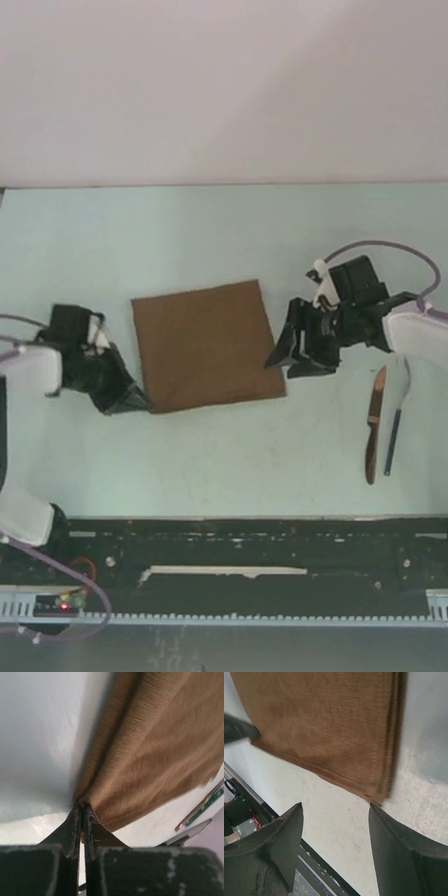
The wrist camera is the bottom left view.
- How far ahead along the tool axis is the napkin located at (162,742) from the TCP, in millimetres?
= 41
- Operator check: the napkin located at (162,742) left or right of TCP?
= right
